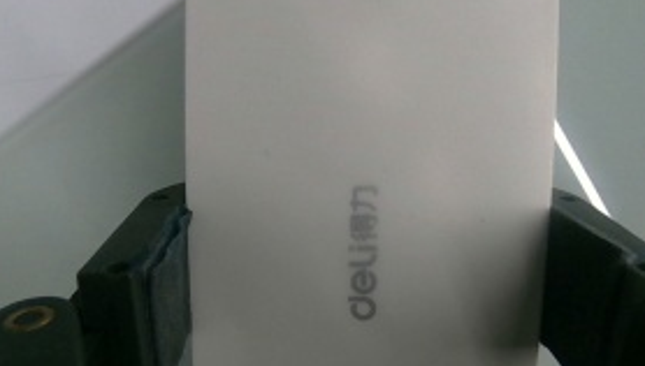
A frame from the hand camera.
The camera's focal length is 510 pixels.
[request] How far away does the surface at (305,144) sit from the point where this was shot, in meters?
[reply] 0.086
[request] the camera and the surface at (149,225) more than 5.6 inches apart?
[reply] No
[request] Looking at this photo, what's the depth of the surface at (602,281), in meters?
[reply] 0.075
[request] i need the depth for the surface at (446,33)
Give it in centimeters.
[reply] 8.6
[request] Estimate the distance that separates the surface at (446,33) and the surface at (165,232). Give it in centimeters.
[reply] 5.7
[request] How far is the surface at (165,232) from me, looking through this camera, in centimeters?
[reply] 7.9
